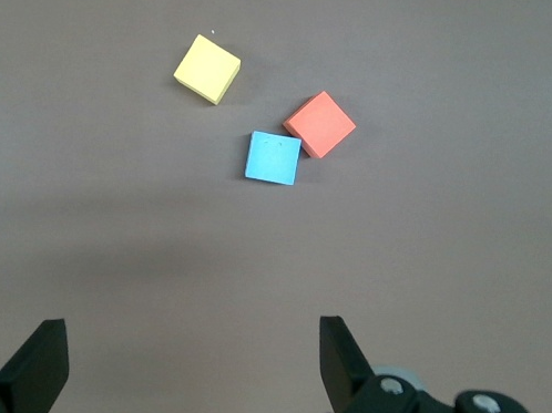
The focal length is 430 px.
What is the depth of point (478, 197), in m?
0.589
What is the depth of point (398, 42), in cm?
58.2
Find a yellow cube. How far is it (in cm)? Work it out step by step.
Position in the image: (207, 70)
Opposite edges: (185, 55), (230, 84)
Apparent span = sqrt((230 - 185)**2 + (84 - 55)**2) = 54 px
Actual span ~ 6.6 cm
Depth = focal length * actual span / apparent span = 430 * 6.6 / 54 = 52.6 cm
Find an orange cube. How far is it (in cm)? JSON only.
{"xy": [319, 123], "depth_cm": 53.1}
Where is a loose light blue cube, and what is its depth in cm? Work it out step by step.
Position in the image: (273, 156)
Opposite edges: (247, 153), (297, 162)
Apparent span = sqrt((297 - 247)**2 + (162 - 153)**2) = 51 px
Actual span ~ 6.3 cm
Depth = focal length * actual span / apparent span = 430 * 6.3 / 51 = 53.1 cm
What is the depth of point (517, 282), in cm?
59.4
